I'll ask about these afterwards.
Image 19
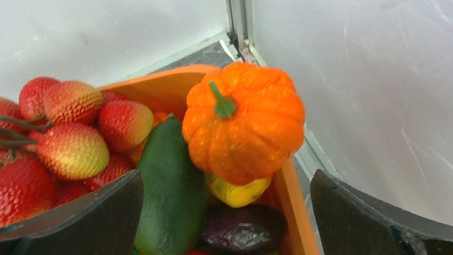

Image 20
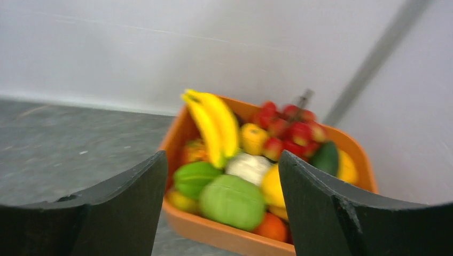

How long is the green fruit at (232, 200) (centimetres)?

approximately 10.1 cm

